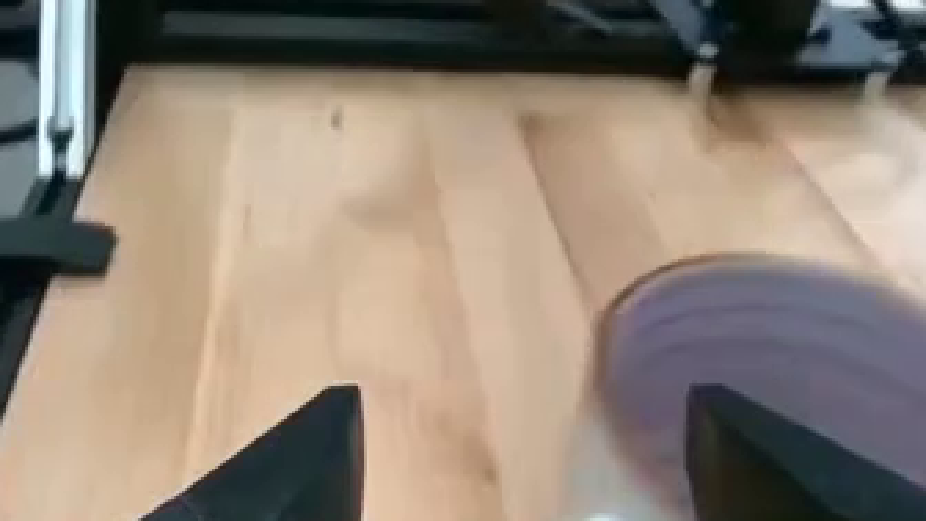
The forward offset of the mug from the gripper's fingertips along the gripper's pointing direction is 80 millimetres.
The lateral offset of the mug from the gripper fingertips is 54 millimetres to the right.
